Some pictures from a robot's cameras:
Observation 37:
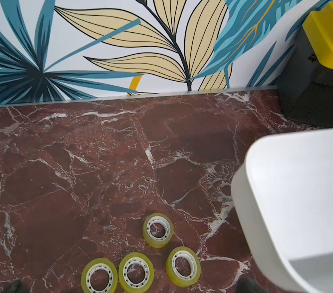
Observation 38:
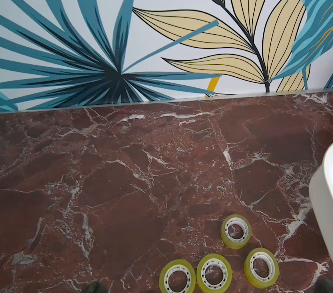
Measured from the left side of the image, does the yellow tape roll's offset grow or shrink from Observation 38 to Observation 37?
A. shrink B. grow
A
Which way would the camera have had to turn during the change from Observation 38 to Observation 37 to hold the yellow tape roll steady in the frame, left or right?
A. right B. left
B
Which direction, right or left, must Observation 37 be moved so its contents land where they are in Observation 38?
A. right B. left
A
